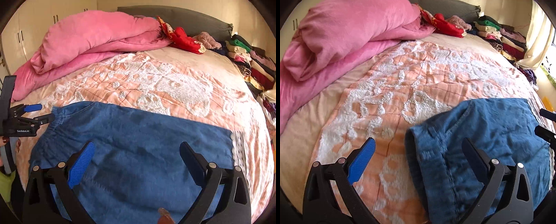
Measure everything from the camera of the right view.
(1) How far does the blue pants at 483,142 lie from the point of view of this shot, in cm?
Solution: roughly 13.6 cm
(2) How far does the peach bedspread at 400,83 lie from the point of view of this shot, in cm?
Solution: roughly 22.0 cm
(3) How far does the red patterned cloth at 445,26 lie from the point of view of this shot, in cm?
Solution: roughly 62.8 cm
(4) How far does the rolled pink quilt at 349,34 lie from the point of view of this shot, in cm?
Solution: roughly 13.8 cm
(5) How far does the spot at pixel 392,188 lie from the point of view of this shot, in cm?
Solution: roughly 10.9 cm
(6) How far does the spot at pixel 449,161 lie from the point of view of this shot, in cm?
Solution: roughly 12.4 cm
